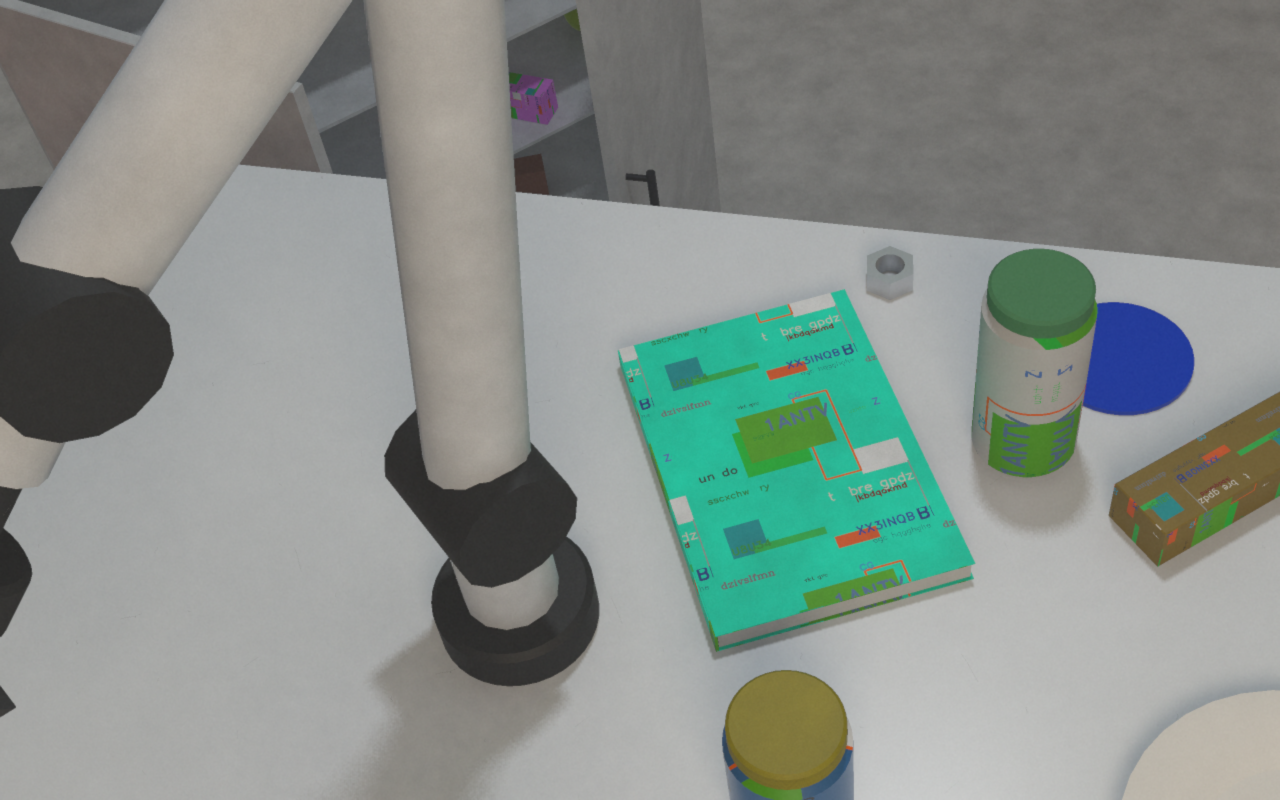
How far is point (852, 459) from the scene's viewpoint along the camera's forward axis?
1.040 meters

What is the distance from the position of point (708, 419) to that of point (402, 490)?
0.249 meters

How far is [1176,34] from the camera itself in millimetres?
2644

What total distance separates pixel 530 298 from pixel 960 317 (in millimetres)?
307

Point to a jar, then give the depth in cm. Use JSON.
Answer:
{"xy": [1033, 361], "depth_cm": 94.5}

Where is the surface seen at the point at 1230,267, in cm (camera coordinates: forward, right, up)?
(113.1, 41.0, 9.2)

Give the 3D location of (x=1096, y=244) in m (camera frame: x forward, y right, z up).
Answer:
(2.372, 0.664, 0.226)

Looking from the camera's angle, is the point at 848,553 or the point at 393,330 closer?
the point at 848,553

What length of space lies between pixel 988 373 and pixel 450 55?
0.441 metres

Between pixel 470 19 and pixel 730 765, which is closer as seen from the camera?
pixel 470 19

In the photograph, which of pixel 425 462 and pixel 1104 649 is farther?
pixel 1104 649

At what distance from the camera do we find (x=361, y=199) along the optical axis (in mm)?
1272

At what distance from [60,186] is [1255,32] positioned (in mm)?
2377

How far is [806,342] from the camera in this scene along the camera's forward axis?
43.56 inches

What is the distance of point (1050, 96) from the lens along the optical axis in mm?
2583

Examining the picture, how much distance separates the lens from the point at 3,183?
2.725 m

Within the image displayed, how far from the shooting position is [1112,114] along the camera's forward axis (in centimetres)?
254.1

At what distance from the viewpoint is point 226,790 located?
0.959 m
